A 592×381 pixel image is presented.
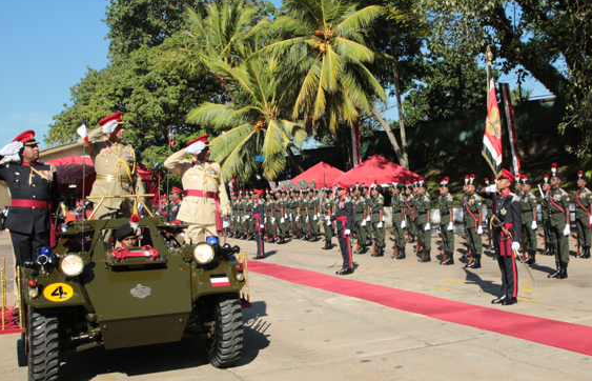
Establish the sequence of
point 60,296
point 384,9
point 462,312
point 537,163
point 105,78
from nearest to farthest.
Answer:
point 60,296
point 462,312
point 384,9
point 537,163
point 105,78

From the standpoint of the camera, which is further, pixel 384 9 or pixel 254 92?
pixel 254 92

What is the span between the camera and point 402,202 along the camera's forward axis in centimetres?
1496

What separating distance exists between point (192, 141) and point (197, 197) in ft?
2.22

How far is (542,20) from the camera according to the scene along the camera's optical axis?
1912cm

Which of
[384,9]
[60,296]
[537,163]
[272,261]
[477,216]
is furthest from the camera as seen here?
[537,163]

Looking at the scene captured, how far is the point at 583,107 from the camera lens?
15024 mm

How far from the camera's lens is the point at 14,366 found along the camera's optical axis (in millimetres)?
5965

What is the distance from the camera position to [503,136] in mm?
25989

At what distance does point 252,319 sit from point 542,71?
17032 millimetres

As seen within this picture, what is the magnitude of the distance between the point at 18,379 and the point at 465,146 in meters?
30.0

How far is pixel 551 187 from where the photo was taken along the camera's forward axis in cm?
1148

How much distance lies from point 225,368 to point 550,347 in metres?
3.23

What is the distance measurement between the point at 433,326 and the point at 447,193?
7148 mm

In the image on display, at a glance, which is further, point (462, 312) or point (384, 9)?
point (384, 9)

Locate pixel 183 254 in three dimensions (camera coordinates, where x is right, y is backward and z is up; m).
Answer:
(-1.05, -5.51, -0.60)

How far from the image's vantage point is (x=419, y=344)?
6.09 m

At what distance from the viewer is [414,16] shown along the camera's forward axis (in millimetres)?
21076

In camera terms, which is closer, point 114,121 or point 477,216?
point 114,121

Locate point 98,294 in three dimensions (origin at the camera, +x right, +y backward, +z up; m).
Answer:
(-1.64, -4.91, -0.86)

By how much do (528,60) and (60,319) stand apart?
19158 mm

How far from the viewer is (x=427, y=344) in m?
6.08

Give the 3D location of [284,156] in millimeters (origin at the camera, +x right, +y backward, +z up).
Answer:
(-522, -26600, 1559)
